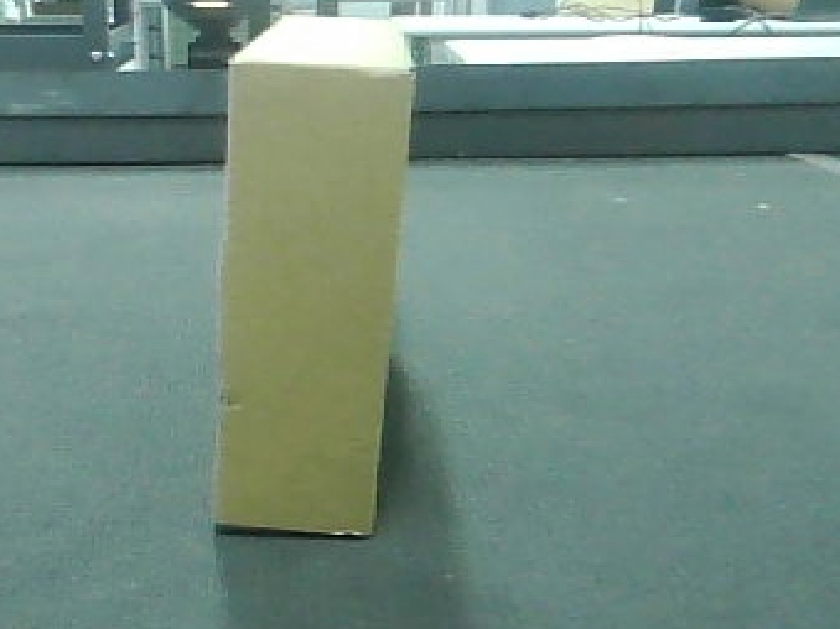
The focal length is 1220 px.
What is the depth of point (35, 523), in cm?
43.7
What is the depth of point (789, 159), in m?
1.057
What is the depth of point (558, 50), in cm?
311.8
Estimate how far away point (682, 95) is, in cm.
104.2
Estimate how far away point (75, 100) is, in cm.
105.9
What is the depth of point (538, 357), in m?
0.601
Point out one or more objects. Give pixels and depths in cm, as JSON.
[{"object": "tan cardboard box", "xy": [318, 110], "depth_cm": 35.4}, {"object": "dark metal frame structure", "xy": [85, 48], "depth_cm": 182.7}]
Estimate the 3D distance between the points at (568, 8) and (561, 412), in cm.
312.6
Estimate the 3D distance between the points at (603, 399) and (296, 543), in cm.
20.8
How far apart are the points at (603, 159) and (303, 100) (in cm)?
77.3
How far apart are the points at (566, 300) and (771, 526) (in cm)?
30.4
